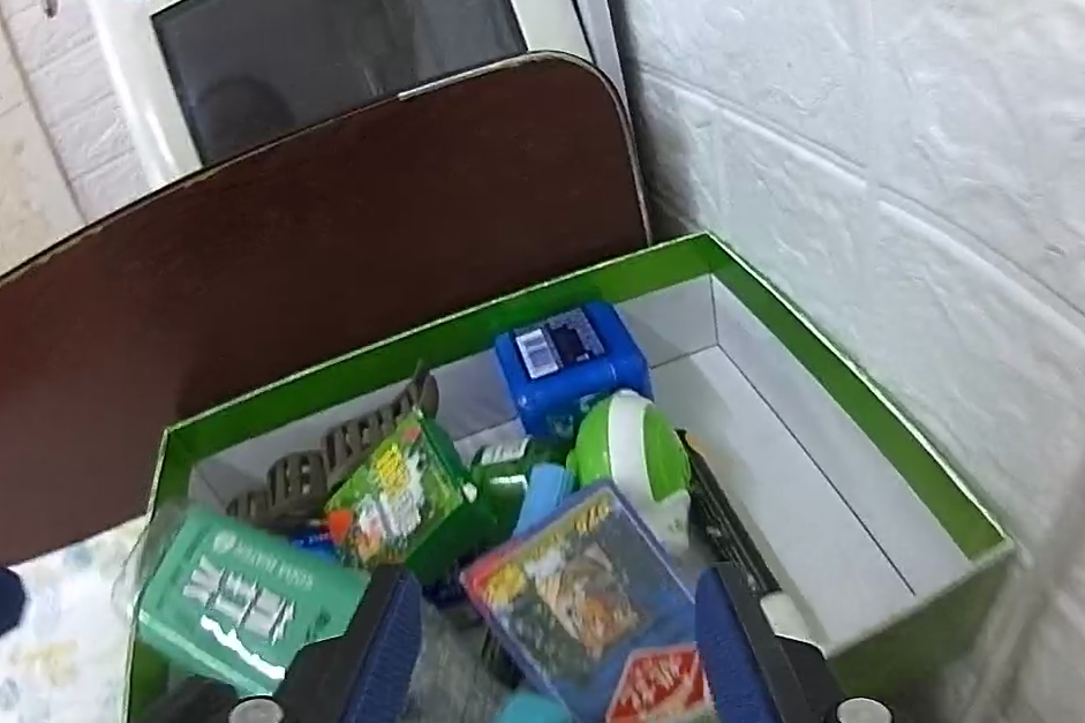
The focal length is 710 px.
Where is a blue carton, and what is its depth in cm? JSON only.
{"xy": [566, 360], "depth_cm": 28.3}
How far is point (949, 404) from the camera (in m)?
0.184
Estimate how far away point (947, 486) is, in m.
0.188
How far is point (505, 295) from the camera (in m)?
0.304
